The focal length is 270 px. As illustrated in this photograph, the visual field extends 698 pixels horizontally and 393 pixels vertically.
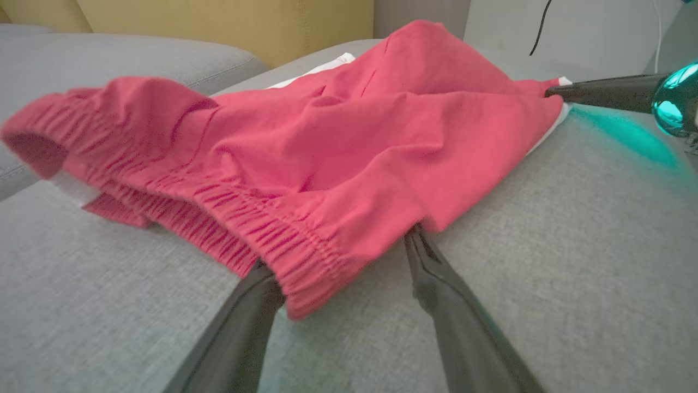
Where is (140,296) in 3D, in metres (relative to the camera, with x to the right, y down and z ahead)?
(-0.084, 0.035, 0.105)

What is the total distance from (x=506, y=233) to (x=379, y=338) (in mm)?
80

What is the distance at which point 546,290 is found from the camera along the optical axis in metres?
0.107

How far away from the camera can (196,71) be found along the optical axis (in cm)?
44.1

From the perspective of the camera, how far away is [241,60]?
50.7 cm

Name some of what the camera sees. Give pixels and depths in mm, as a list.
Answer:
- yellow backrest [218,22]: 638 mm
- shorts [349,142]: 131 mm

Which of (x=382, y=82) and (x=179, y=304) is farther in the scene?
(x=382, y=82)

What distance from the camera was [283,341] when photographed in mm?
91

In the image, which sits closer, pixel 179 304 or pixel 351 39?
pixel 179 304

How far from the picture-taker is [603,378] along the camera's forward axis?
86 mm

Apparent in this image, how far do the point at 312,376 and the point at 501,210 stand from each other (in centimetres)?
11.7

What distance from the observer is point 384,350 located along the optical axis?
0.090 meters

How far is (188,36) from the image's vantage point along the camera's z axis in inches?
28.79

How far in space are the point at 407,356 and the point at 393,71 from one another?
152mm

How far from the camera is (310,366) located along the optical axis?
8.6cm

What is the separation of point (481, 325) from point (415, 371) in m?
0.034

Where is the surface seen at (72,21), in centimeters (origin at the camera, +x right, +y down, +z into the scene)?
(-121.2, -81.8, 106.9)

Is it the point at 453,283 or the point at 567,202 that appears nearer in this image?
the point at 453,283
